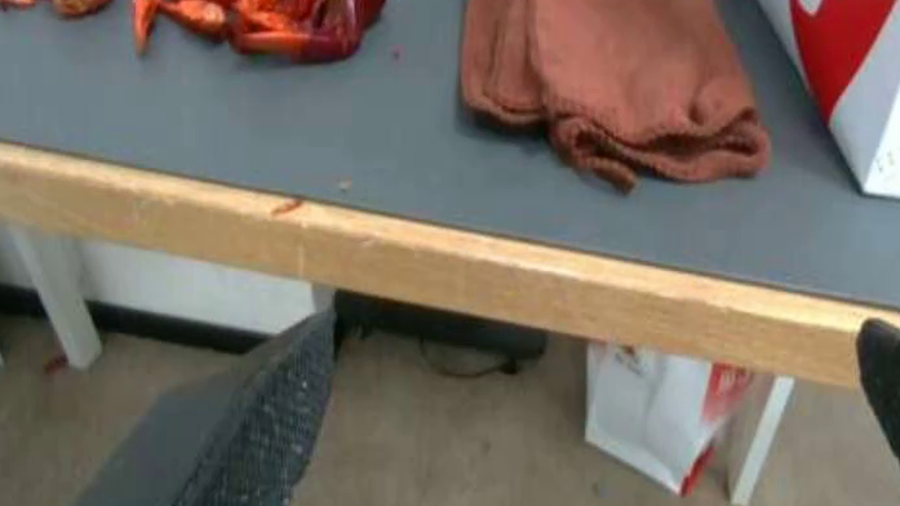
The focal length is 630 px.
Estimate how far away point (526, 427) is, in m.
1.165
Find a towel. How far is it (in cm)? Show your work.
Location: (604, 48)
Endpoints: (463, 36), (755, 99)
Size in pixels = sqrt((755 - 463)^2 + (99 - 36)^2) = 299 px
True size ≈ 14.8 cm
Depth = focal length * true size / size in pixels = 630 * 14.8 / 299 = 31.2 cm
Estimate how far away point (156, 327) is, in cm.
122.1
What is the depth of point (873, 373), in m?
0.117
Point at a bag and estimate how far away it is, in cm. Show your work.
Location: (656, 407)
Endpoints: (587, 406), (716, 432)
Size in pixels = sqrt((716 - 587)^2 + (432 - 406)^2) = 132 px
True size ≈ 22.7 cm
Depth = focal length * true size / size in pixels = 630 * 22.7 / 132 = 108.3 cm
